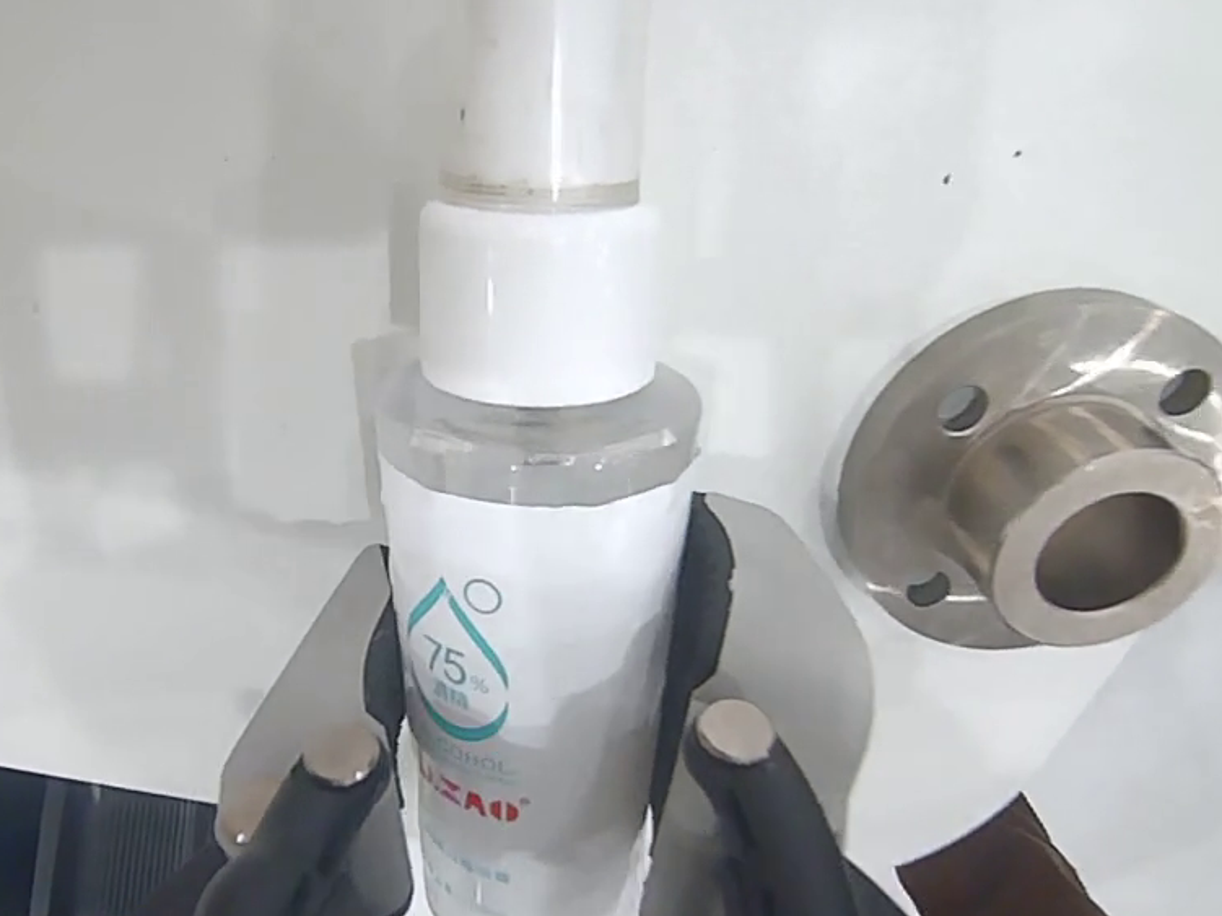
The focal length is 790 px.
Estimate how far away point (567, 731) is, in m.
0.10
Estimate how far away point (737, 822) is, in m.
0.08
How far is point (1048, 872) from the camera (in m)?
0.54
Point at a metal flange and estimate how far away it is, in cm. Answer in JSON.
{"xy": [1045, 492], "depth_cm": 9.2}
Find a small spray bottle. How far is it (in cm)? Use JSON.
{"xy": [536, 386], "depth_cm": 8.6}
